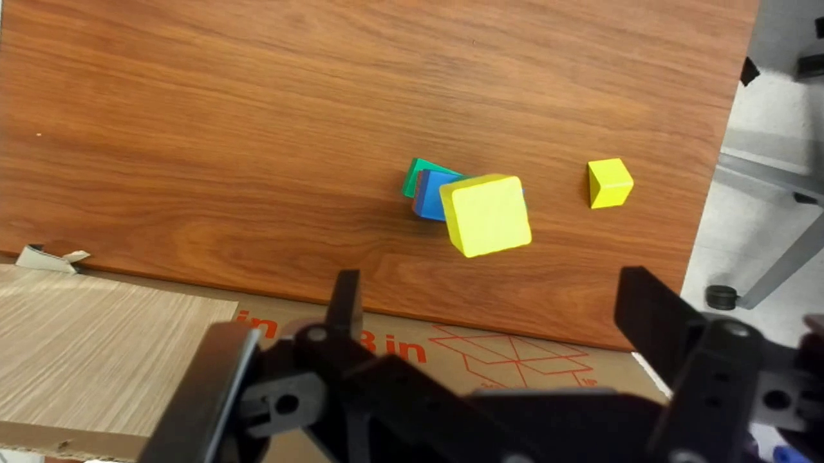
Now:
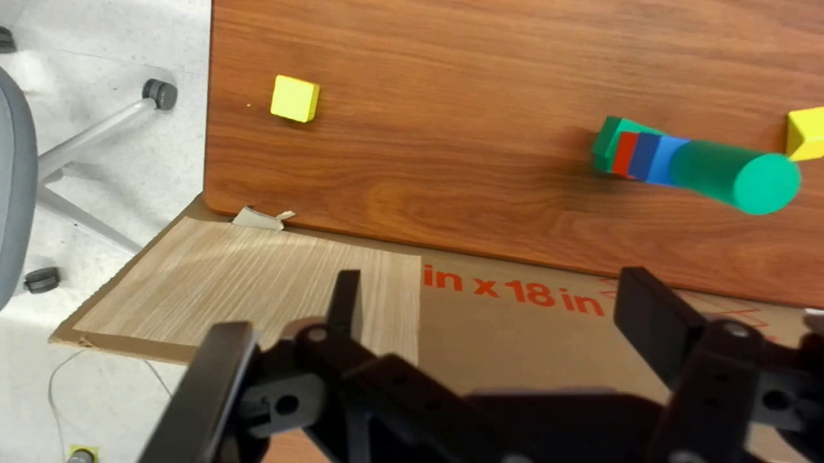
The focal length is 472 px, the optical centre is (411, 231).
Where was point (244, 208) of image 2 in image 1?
[26, 247]
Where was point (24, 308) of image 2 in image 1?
out of view
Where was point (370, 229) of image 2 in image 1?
[180, 272]
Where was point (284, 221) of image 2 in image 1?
[79, 263]
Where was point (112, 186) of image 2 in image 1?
out of view
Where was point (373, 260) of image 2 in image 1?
[179, 306]
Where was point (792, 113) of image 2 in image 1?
[590, 163]
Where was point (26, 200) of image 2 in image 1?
out of view
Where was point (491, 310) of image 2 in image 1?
hidden
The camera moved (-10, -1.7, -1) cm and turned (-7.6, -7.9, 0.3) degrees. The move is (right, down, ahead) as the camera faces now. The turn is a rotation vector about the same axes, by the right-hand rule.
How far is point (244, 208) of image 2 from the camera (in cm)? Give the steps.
In image 1: (26, 247)
Lens distortion: small
Without the rotation = (26, 247) rotated by (7.6, 7.9, -0.3) degrees = (123, 187)
Disparity in x = 123 - 244 = -121 px
Pixels from centre = 123 - 411 = -288 px
Depth = (focal length × move right - pixels from centre × move ahead) / disparity = (472 × (-10) - (-288) × (-1)) / (-121) = (-4720 - 288) / (-121) = -5008 / (-121) = 41.4 cm
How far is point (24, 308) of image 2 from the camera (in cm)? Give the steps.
In image 1: out of view, so can't triangulate
Depth ≈ 130.5 cm
